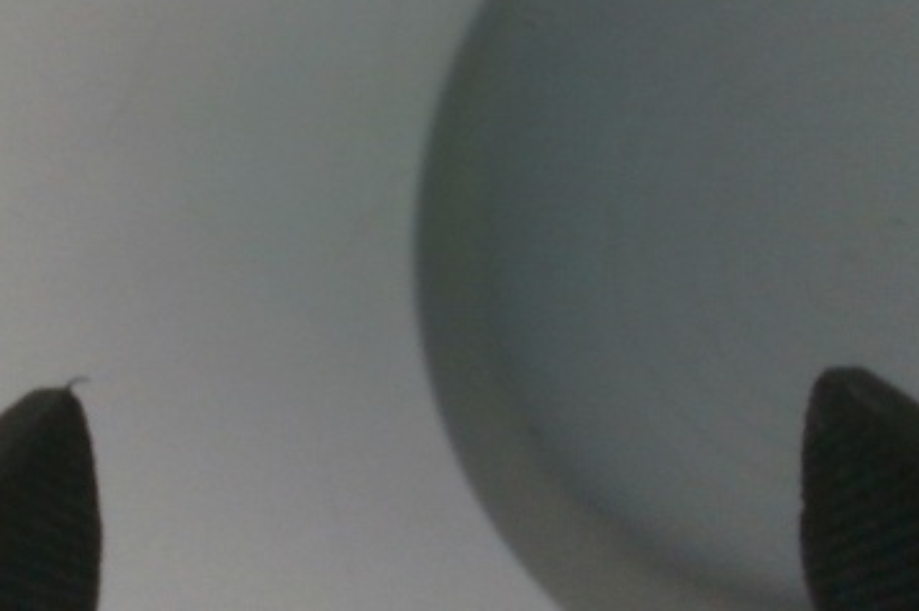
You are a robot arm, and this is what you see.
What is the distance that the fingertips are from the grey bowl located at (871, 170)? Round it.
0.15 m

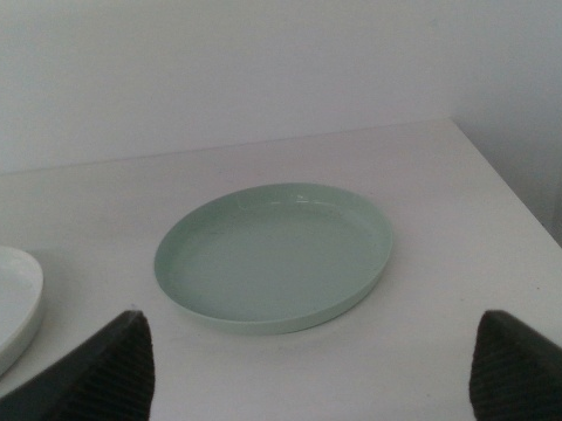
What is the distance that the fingertips are from the green bowl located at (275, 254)? Round it.
0.31 m

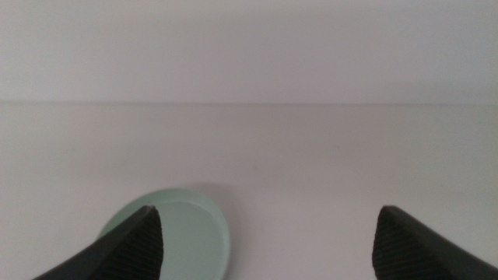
What is the distance that the fingertips are from the green bowl located at (179, 232)? Round it.
0.40 m

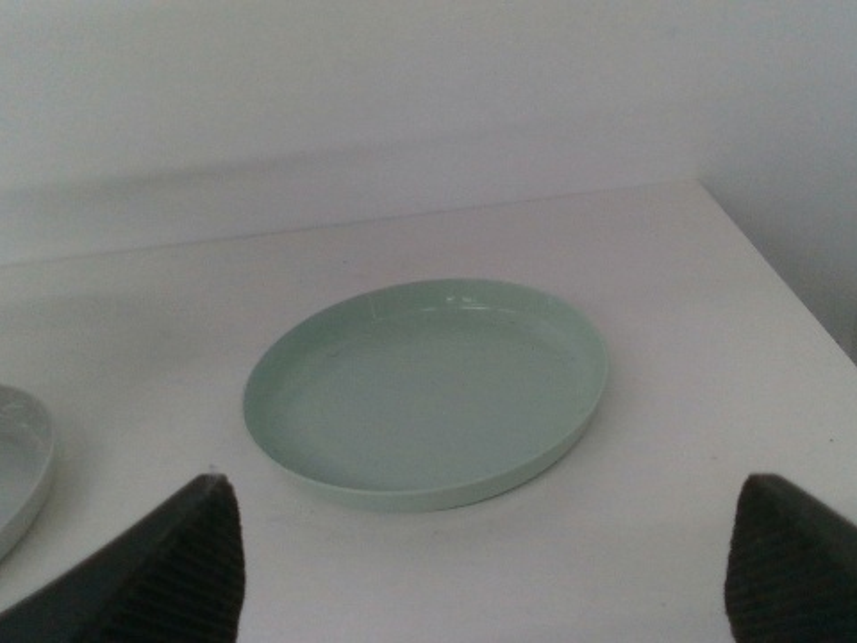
What is the distance that the fingertips are from the pale green bowl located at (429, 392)? Round it.
0.31 m

